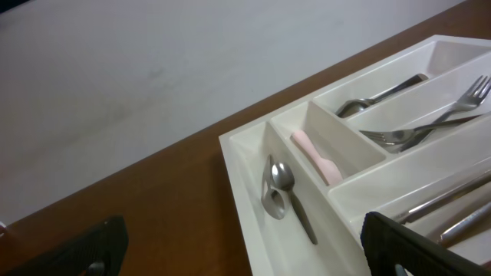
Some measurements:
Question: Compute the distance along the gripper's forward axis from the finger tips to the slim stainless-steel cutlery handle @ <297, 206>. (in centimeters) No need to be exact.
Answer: 17 centimeters or so.

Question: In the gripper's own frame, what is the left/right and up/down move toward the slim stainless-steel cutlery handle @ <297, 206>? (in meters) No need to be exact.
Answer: Go 0.06 meters right and 0.14 meters down.

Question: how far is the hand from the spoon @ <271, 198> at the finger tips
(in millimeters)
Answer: Estimated at 245 millimeters.

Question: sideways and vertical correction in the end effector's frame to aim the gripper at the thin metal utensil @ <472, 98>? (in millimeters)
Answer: It's 313 millimeters right and 28 millimeters down in the gripper's frame.

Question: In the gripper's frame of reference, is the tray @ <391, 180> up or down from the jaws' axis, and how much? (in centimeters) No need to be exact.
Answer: The up/down move of the end effector in its own frame that lines it up with the tray @ <391, 180> is 8 centimeters down.

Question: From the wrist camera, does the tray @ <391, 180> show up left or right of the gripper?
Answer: Should be right.

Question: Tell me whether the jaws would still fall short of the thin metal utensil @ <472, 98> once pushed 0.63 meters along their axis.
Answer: nope

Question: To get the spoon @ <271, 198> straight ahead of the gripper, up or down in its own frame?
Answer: To aim directly at the spoon @ <271, 198>, the end effector must shift, in its own frame, down.

